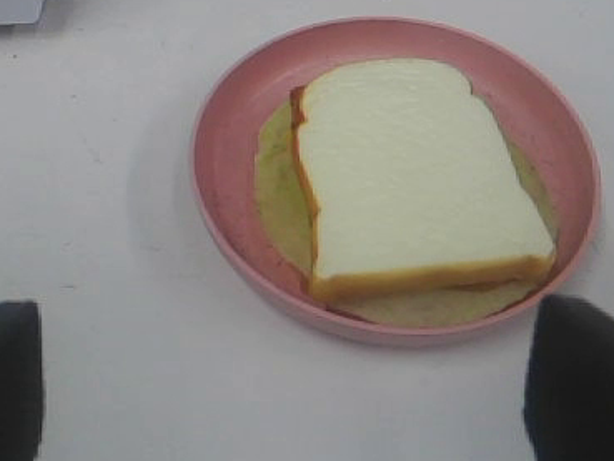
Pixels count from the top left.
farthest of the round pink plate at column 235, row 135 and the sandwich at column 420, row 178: round pink plate
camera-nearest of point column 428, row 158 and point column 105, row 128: point column 428, row 158
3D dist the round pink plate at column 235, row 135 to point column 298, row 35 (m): 0.076
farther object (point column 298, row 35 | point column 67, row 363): point column 298, row 35
